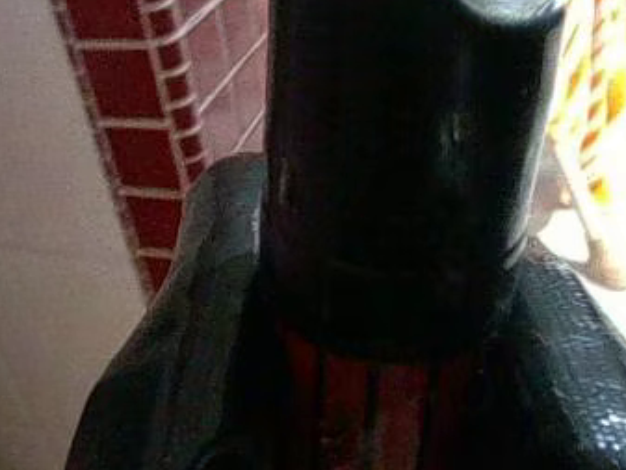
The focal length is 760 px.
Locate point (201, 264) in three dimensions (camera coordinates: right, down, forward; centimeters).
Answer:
(-1.0, 0.3, 7.1)

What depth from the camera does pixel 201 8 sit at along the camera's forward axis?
1.377ft

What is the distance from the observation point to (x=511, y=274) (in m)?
0.064

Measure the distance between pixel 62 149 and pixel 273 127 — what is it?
43.9 centimetres

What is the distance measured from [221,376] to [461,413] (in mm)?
23

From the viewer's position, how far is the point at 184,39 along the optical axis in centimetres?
40.6

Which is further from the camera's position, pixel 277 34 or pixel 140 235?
pixel 140 235

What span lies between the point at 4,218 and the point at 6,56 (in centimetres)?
14.3

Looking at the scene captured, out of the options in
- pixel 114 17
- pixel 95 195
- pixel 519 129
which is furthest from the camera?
pixel 95 195

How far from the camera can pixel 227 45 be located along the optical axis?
461 mm

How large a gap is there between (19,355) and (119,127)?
0.309 m

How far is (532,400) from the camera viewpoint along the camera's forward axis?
6.1 cm

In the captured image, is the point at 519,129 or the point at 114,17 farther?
the point at 114,17

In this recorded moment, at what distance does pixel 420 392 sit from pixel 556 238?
47.05 inches

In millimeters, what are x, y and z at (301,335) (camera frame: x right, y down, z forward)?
(-1, 9, 65)

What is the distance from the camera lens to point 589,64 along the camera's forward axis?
107.0 cm

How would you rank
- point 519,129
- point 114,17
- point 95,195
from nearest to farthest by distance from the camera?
point 519,129 → point 114,17 → point 95,195

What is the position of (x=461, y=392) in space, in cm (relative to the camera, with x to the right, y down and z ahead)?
(1.3, 1.4, 6.8)

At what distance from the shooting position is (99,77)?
0.418 meters

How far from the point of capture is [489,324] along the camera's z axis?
2.56 inches

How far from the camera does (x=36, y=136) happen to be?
46.9 centimetres

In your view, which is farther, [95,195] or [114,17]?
[95,195]
